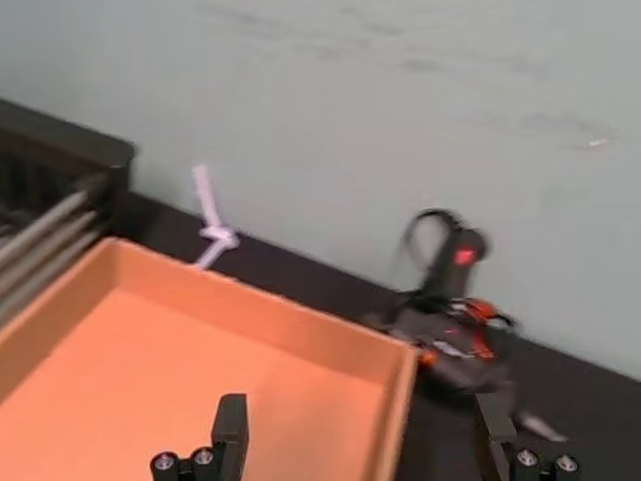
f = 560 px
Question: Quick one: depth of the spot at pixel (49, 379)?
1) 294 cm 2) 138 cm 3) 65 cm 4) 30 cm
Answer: 4) 30 cm

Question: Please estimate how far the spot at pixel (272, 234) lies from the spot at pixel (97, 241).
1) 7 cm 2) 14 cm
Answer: 2) 14 cm

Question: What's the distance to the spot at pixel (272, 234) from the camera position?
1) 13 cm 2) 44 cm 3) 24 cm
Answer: 2) 44 cm

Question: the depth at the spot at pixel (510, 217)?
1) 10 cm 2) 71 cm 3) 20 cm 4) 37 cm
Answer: 4) 37 cm

